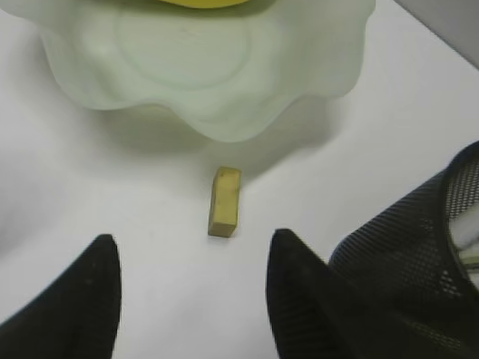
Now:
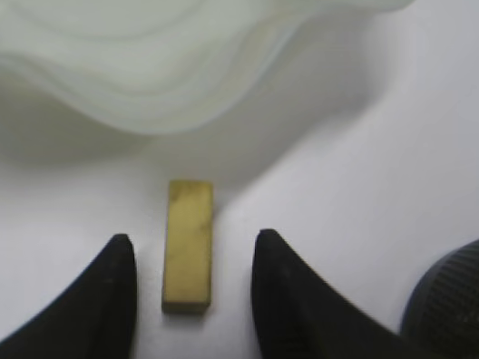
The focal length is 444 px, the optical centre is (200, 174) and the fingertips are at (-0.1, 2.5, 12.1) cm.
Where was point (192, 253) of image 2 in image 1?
[229, 201]
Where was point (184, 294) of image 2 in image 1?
[224, 219]
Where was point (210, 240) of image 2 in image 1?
[238, 199]
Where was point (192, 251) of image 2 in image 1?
[230, 200]
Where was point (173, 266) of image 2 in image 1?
[219, 206]
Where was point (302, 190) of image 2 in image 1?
[287, 182]
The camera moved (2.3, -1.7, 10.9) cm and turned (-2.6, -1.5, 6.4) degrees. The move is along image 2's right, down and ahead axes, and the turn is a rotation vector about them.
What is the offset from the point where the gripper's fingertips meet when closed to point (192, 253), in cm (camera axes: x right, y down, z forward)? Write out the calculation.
Match in image 1: (229, 201)
Lens distortion: small
Corrected for the turn = (229, 201) rotated by (2.6, 1.5, -6.4) degrees = (242, 177)
Disparity in y = 177 - 253 = -76 px
Pixels from centre = 177 - 174 = 3 px
Depth = (focal length * move down - pixels from centre * move ahead) / disparity = (444 * (-1.7) - 3 * 10.9) / (-76) = (-754.8 - 32.7) / (-76) = -787.5 / (-76) = 10.4 cm
Right of the camera = (x - centre x) * depth / focal length = (192 - 200) * 10.4 / 444 = -0.2 cm
Down from the camera = (y - centre y) * depth / focal length = (253 - 174) * 10.4 / 444 = 1.9 cm
Offset = (right, down, depth) - fingertips = (-0.2, 1.9, 10.4) - (-0.1, 2.5, 12.1) = (-0.1, -0.6, -1.7) cm
Would the fingertips close on that exact spot? maybe
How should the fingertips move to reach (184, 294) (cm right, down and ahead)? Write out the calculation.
Match in image 1: (224, 219)
Lens distortion: small
Corrected for the turn = (224, 219) rotated by (2.6, 1.5, -6.4) degrees = (239, 195)
Disparity in y = 195 - 294 = -99 px
Pixels from centre = 195 - 174 = 21 px
Depth = (focal length * move down - pixels from centre * move ahead) / disparity = (444 * (-1.7) - 21 * 10.9) / (-99) = (-754.8 - 228.9) / (-99) = -983.7 / (-99) = 9.9 cm
Right of the camera = (x - centre x) * depth / focal length = (184 - 200) * 9.9 / 444 = -0.4 cm
Down from the camera = (y - centre y) * depth / focal length = (294 - 174) * 9.9 / 444 = 2.7 cm
Offset = (right, down, depth) - fingertips = (-0.4, 2.7, 9.9) - (-0.1, 2.5, 12.1) = (-0.3, 0.2, -2.2) cm
Would the fingertips close on that exact spot? yes
